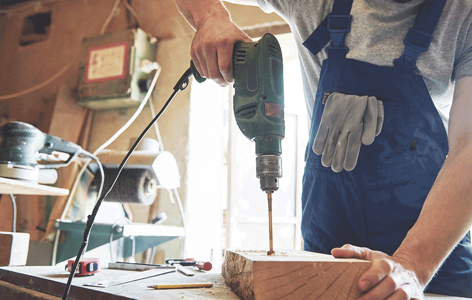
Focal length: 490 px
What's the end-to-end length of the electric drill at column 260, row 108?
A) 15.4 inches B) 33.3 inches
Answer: A
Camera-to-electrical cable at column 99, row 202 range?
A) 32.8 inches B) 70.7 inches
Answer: A
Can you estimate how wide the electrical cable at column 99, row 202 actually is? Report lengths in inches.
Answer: 0.3 inches
